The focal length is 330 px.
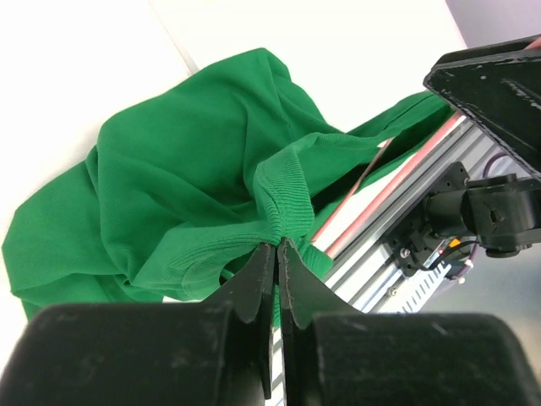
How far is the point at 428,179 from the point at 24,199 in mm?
482

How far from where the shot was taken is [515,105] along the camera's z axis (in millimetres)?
162

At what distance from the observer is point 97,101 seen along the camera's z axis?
29.9cm

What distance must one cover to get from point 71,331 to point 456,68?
7.74 inches

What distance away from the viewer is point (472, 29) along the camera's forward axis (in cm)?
56.2

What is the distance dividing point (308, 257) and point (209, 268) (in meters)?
0.05

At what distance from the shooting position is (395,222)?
1.448 feet

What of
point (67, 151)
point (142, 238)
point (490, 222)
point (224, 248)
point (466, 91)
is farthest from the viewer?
point (490, 222)

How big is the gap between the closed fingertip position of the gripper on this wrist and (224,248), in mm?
24

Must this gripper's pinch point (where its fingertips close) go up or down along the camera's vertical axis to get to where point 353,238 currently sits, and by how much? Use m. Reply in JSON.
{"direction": "down", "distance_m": 0.024}

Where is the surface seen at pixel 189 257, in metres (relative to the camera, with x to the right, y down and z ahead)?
(-0.041, 0.026, 0.158)

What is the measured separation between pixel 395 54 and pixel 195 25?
0.29 meters

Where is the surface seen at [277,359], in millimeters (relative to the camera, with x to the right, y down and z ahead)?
(1, 54, 113)

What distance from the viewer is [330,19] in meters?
0.43

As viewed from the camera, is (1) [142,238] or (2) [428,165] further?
(2) [428,165]

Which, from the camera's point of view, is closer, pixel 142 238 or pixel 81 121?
pixel 142 238

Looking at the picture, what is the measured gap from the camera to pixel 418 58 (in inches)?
19.51

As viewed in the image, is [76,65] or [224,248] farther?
[76,65]

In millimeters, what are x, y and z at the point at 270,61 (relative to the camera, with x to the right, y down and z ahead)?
(-4, -150, 348)

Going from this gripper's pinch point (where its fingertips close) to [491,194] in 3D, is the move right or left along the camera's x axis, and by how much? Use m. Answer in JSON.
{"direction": "right", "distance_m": 0.232}

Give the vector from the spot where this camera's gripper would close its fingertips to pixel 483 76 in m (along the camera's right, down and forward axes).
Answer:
(0.104, -0.083, 0.015)

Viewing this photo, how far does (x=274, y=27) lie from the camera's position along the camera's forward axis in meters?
0.39

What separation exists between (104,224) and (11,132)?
0.12 m

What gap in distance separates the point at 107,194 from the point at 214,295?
0.657 feet

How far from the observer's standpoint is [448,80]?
6.88 inches

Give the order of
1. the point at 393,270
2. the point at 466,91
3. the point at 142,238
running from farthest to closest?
the point at 393,270 → the point at 142,238 → the point at 466,91

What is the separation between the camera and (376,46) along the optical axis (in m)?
0.46
